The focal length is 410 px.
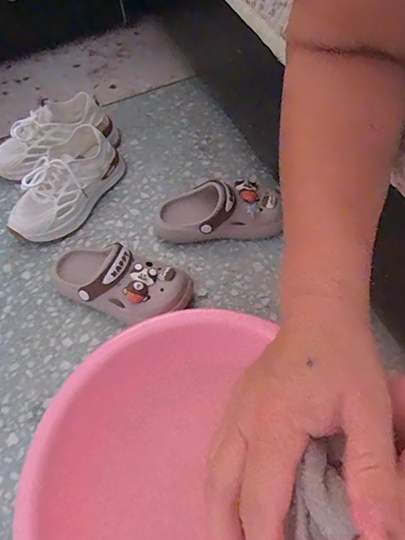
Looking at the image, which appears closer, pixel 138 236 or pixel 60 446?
pixel 60 446

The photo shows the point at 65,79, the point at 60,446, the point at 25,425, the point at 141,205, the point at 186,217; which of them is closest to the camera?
the point at 60,446

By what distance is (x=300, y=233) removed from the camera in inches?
10.44

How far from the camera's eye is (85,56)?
3.053 ft

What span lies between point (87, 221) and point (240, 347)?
35.5 centimetres

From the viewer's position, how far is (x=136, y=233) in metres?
0.670

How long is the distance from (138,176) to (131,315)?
0.958 ft

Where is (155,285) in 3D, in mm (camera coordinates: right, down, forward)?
(-64, 20, 553)

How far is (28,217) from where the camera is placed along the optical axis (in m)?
0.631

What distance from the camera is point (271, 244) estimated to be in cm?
63.4

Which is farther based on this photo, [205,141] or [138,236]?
[205,141]

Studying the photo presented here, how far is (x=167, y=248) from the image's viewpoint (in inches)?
25.57

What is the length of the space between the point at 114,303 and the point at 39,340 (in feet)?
0.398

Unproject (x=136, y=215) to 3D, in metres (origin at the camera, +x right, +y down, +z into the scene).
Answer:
(-0.113, -0.094, 0.689)

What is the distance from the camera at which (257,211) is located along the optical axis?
613 mm

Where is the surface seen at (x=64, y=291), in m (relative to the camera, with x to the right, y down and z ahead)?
(-0.206, 0.030, 0.607)

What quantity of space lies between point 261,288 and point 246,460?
0.415 meters

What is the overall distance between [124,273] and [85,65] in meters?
0.625

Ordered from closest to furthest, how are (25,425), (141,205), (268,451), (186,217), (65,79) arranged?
(268,451) → (25,425) → (186,217) → (141,205) → (65,79)

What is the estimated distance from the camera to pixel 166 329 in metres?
0.487

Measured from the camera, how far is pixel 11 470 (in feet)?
1.634

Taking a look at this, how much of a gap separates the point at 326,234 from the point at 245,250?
0.379 meters

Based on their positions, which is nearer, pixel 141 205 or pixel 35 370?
pixel 35 370
